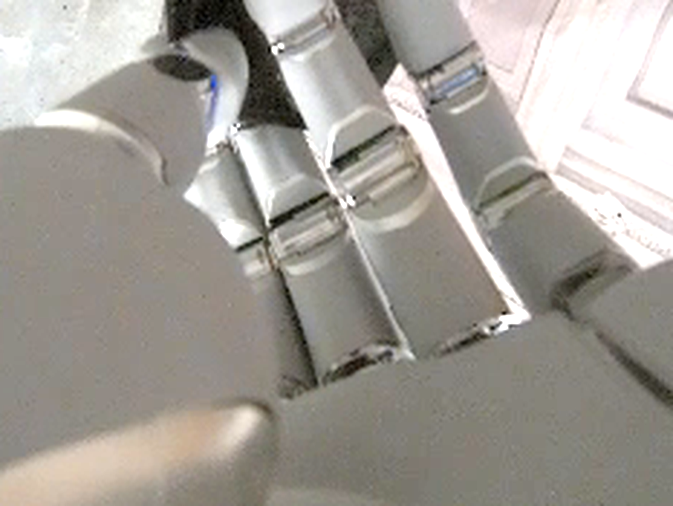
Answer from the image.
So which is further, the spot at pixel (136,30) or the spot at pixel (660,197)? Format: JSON {"answer": "spot at pixel (136,30)"}
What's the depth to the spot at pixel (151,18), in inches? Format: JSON {"answer_in": 33.2}
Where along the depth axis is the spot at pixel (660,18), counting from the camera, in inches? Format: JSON {"answer_in": 12.0}
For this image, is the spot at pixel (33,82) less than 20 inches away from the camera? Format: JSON {"answer": false}
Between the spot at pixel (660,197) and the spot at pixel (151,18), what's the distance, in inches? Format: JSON {"answer_in": 28.2}
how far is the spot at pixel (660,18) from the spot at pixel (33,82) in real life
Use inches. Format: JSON {"answer_in": 28.5}
